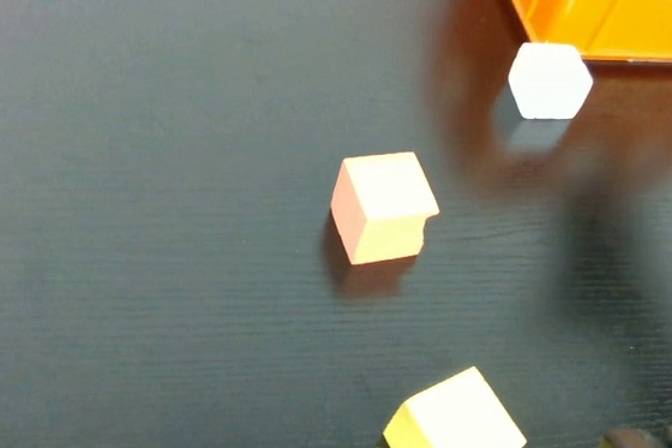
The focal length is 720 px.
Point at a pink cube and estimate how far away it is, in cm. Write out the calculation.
Pixel: (383, 201)
Endpoints: (376, 155), (392, 258)
Span in pixels = √((392 - 376)² + (258 - 155)²) = 104 px
Real span ≈ 5.0 cm
Depth = focal length · real span / span in pixels = 720 · 5.0 / 104 = 34.6 cm
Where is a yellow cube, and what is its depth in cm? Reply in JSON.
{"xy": [453, 432], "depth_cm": 27.6}
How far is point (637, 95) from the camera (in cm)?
47.8
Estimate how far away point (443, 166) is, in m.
0.404
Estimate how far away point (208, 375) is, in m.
0.306
